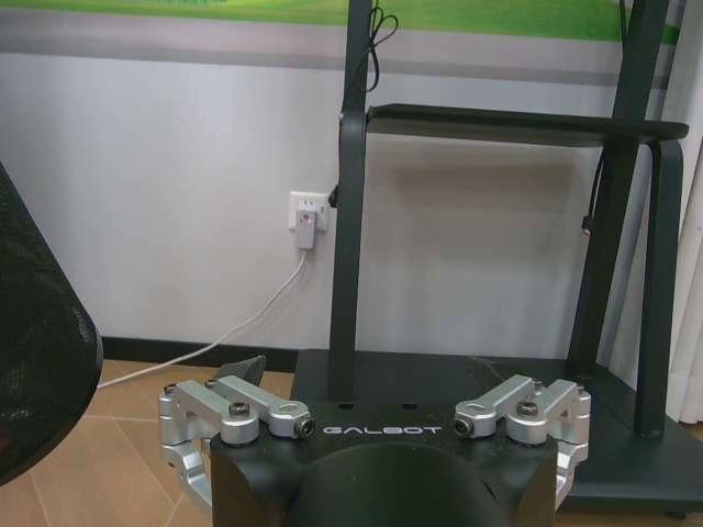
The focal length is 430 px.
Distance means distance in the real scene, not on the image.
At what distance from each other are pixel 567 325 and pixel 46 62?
1.299m

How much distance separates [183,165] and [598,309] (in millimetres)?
934

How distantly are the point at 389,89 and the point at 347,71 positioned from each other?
165 mm

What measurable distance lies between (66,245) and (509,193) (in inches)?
40.18

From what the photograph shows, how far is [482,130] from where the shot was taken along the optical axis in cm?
70.3

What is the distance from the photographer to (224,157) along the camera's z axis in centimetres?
94.5

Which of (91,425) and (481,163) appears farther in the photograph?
(481,163)

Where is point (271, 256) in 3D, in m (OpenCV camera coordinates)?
(-0.170, -0.025, 0.993)

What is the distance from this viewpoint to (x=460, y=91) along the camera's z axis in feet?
2.969

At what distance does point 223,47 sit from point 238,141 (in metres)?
0.190

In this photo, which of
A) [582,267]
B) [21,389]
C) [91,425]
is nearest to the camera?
[21,389]

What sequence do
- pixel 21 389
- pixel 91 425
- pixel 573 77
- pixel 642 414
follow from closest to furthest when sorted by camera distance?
pixel 21 389
pixel 642 414
pixel 91 425
pixel 573 77

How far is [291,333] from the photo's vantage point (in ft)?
3.395

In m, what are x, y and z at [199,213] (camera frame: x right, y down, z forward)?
(-0.332, -0.121, 0.975)

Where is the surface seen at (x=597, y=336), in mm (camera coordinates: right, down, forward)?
(525, 145, 894)

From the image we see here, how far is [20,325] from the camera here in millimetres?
294

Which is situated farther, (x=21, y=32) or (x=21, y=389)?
(x=21, y=32)

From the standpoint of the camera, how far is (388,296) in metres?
1.008

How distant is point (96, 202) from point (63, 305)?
0.780 metres

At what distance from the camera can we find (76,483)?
0.663 metres

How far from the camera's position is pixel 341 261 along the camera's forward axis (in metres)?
0.685

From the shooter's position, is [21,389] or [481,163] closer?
[21,389]

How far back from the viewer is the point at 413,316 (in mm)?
1018
